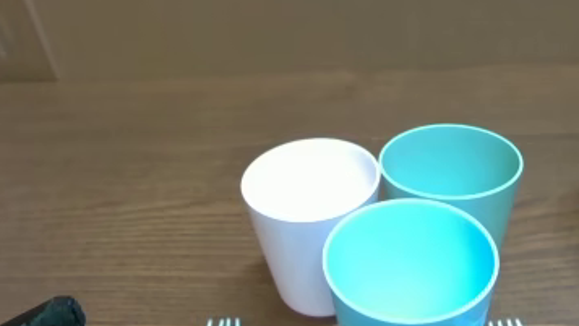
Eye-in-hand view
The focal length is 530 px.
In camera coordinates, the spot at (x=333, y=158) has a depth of 12 in.
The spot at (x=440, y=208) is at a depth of 10 in.
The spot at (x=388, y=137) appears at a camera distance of 19 in.
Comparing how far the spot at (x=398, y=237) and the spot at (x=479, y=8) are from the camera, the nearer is the spot at (x=398, y=237).
